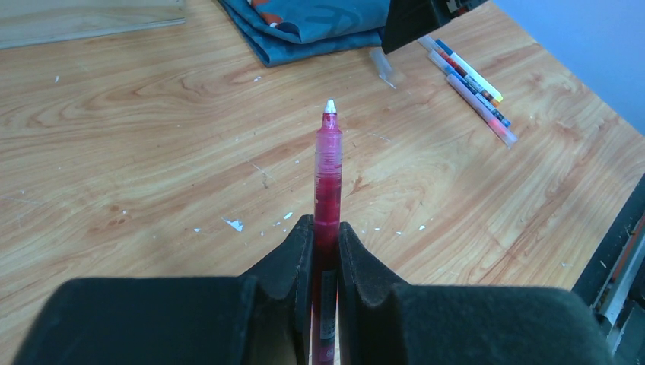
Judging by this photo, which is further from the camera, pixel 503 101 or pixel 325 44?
pixel 503 101

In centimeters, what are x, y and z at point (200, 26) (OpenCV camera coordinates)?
(-13.5, -16.8, 34.2)

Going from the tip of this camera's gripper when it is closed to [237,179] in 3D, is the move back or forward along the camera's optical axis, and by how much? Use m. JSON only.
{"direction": "forward", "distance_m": 0.121}

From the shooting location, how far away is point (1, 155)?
0.224m

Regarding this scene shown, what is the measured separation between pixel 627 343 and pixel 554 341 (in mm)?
408

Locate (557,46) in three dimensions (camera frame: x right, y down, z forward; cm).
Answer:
(44.4, -27.1, 62.8)

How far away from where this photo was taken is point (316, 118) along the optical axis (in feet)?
1.081

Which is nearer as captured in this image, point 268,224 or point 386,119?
point 268,224

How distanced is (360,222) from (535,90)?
0.395 metres

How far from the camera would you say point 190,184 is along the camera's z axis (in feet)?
0.841

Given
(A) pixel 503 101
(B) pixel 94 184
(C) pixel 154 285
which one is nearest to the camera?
(C) pixel 154 285

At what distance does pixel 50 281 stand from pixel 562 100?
642 mm

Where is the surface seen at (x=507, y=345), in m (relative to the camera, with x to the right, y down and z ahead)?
(0.017, 0.015, 0.031)

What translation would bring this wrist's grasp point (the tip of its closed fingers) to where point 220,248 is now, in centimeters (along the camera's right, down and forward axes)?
(-7.8, 2.7, 9.0)

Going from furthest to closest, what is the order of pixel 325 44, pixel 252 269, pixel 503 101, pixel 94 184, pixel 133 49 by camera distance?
1. pixel 503 101
2. pixel 325 44
3. pixel 133 49
4. pixel 94 184
5. pixel 252 269

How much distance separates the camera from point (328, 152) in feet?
0.367

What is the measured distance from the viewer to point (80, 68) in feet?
0.903

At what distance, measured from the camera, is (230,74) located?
1.061ft

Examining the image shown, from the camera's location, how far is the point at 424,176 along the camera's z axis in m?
0.335

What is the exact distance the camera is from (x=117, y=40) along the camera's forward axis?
0.301 m

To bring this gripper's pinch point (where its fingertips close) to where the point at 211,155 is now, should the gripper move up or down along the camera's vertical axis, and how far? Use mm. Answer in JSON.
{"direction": "up", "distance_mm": 44}

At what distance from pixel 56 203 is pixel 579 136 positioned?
0.605 meters

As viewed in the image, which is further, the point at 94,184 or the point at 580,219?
the point at 580,219

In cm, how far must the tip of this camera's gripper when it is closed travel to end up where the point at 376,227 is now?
14.7

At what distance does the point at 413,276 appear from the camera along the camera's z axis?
27.6 cm

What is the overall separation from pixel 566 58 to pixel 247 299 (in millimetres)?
797

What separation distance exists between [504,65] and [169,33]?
0.467 metres
